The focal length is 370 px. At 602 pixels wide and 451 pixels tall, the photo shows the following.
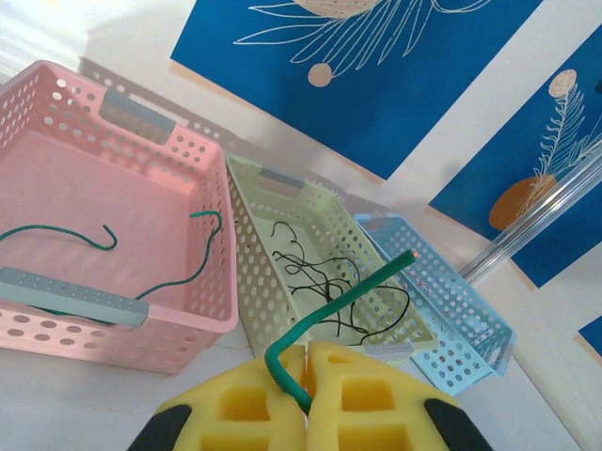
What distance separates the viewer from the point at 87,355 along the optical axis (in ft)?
0.848

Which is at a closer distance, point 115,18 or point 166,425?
point 166,425

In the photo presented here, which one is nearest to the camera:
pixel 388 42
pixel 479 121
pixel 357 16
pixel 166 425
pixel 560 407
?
pixel 166 425

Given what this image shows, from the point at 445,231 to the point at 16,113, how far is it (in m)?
0.764

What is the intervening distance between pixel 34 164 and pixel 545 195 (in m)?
0.927

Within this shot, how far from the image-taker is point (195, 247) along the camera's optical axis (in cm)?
39.6

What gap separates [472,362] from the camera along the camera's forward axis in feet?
1.553

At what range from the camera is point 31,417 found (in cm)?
22.3

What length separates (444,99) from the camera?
608 mm

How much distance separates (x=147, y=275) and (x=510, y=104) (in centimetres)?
64.6

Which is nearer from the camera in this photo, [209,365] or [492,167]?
[209,365]

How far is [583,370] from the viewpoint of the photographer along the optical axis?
2.251ft

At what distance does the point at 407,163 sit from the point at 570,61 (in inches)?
12.24

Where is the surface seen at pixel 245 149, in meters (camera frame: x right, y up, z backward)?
(-0.088, 0.119, -0.584)

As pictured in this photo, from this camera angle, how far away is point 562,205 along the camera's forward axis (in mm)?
804

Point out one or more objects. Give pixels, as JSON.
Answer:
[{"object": "green cable", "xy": [346, 296]}]

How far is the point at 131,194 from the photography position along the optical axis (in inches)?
16.76

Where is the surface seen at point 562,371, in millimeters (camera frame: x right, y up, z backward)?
(507, -285, -710)
